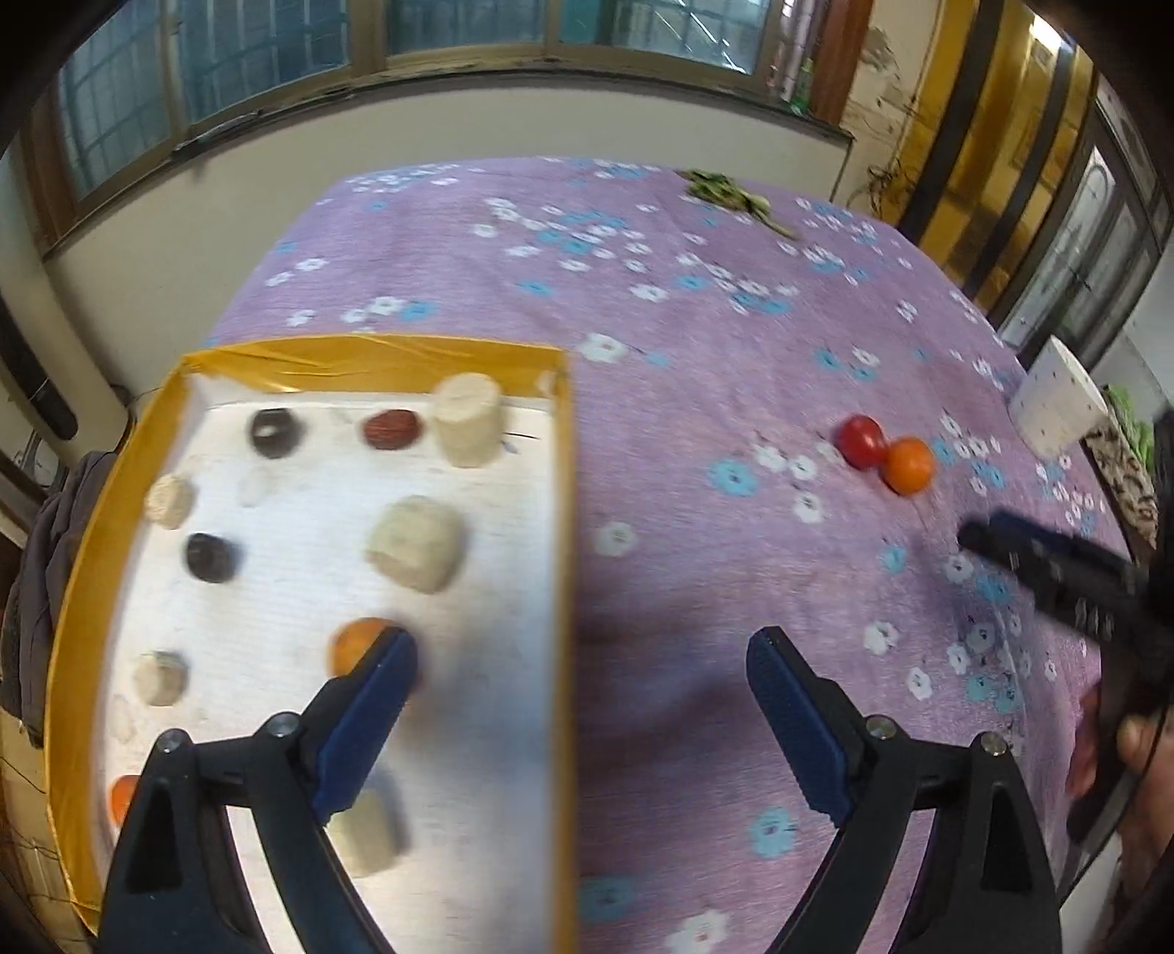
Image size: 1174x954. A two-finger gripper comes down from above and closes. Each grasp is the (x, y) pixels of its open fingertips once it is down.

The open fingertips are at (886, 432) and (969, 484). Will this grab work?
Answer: No

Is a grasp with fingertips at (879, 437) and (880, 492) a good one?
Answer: Yes

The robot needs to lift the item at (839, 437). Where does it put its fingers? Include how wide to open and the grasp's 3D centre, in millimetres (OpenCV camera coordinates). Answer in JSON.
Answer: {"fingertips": [[828, 439], [926, 492]], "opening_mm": 79, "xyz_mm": [178, -23, 223]}

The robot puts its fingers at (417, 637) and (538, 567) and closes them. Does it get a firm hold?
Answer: No

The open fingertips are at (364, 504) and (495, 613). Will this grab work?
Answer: Yes

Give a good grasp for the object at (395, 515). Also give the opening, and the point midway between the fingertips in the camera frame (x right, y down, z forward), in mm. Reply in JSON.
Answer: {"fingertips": [[360, 588], [484, 520]], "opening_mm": 58, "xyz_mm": [-64, 20, 173]}

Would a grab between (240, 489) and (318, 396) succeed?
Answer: No

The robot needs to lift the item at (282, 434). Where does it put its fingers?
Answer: [[254, 466], [299, 412]]

